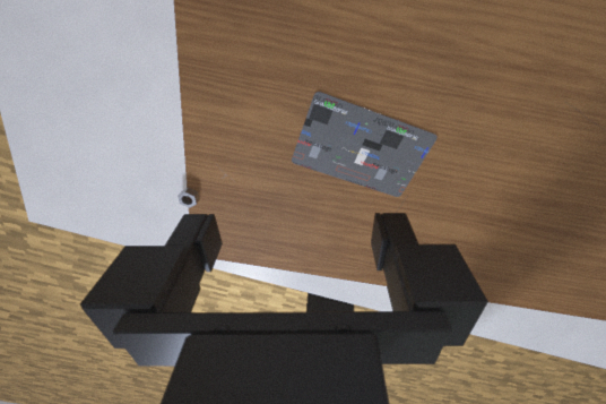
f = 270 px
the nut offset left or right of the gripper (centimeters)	9.1 to the left
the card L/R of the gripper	right
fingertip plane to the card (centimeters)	7.2
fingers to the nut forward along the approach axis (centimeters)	7.4
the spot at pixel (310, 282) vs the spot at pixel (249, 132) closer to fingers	spot at pixel (249, 132)
